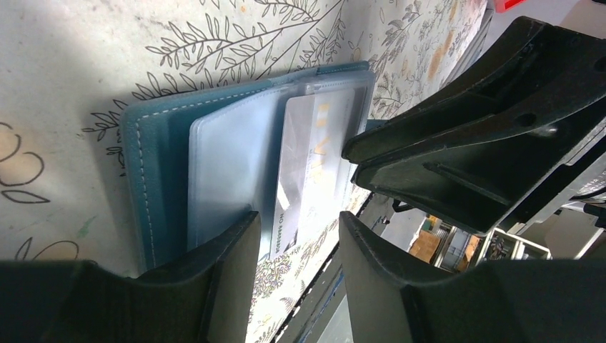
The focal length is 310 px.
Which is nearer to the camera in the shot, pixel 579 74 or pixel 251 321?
pixel 579 74

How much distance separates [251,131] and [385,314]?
0.078 metres

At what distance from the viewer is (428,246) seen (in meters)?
3.810

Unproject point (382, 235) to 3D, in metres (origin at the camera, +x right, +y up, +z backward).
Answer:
(0.114, -0.088, -0.447)

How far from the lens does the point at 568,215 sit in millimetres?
940

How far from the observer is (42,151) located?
73mm

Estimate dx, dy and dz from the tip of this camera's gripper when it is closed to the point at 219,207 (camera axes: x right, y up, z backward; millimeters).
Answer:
(-29, 7, 35)

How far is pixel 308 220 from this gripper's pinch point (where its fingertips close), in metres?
0.035

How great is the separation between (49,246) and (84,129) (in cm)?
3.3

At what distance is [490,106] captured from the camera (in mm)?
167

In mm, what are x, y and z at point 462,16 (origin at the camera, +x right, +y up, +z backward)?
(191, 192, -370)

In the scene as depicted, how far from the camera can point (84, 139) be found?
7.9cm

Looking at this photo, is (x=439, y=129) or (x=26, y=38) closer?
(x=26, y=38)

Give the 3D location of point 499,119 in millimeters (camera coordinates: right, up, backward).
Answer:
(91, 26, -142)

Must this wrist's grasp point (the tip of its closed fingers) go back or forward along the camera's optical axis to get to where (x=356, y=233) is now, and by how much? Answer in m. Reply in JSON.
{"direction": "back", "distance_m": 0.041}

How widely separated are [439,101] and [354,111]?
0.046 m

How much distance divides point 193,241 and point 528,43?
0.600ft

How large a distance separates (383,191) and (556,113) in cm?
8.1

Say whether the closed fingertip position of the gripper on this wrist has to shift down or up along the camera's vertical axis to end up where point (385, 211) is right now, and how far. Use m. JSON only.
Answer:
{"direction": "down", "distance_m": 0.029}

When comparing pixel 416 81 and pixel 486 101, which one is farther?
pixel 416 81

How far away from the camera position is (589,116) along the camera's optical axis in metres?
0.130

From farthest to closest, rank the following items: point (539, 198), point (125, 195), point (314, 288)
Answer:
1. point (314, 288)
2. point (539, 198)
3. point (125, 195)

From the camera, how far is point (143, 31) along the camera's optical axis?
8.1 centimetres

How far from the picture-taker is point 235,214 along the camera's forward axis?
0.127 m

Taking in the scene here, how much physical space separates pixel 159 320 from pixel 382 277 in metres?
0.045

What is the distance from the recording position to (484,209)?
16.4cm

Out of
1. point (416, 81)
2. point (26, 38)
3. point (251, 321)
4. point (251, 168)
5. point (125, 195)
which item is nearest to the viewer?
point (26, 38)
